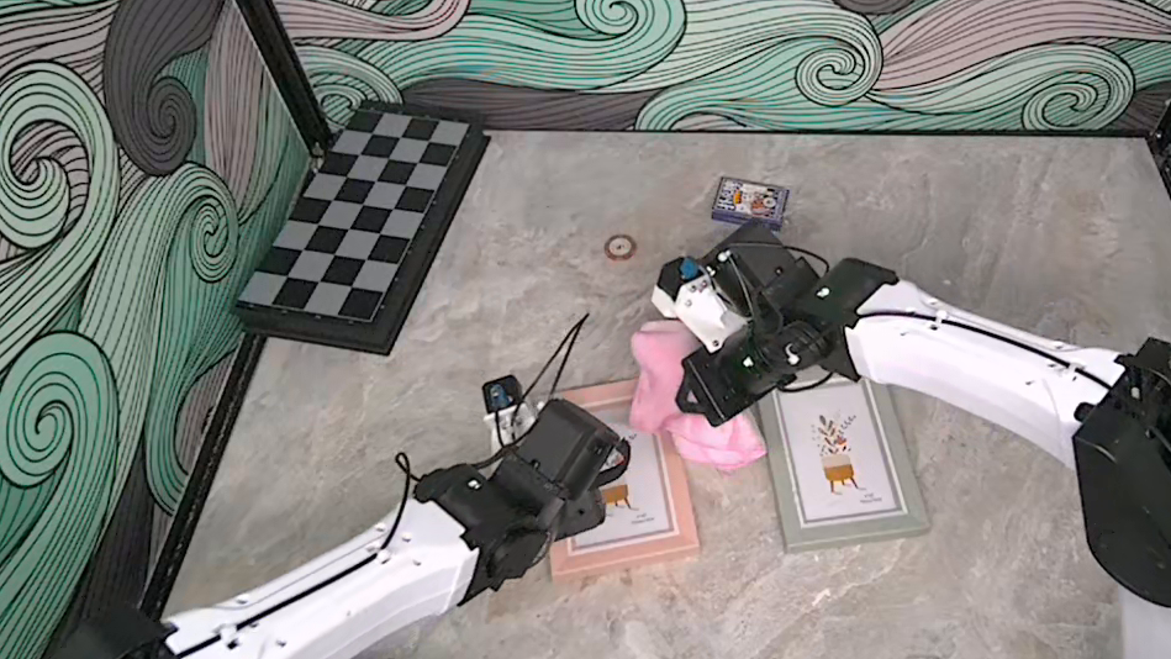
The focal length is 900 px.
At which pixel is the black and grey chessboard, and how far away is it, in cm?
(346, 268), 104.6 cm
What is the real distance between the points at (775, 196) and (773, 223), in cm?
3.9
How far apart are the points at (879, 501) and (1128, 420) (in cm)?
44.8
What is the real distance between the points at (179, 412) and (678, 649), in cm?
58.6
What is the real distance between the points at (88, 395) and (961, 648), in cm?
83.0
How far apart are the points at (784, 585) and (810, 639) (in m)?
0.053
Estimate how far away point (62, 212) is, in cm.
78.1
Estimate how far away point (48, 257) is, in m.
0.766
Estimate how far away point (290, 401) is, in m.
0.977
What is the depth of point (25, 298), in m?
0.739
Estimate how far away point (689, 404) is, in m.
0.856
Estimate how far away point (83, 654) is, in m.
0.429
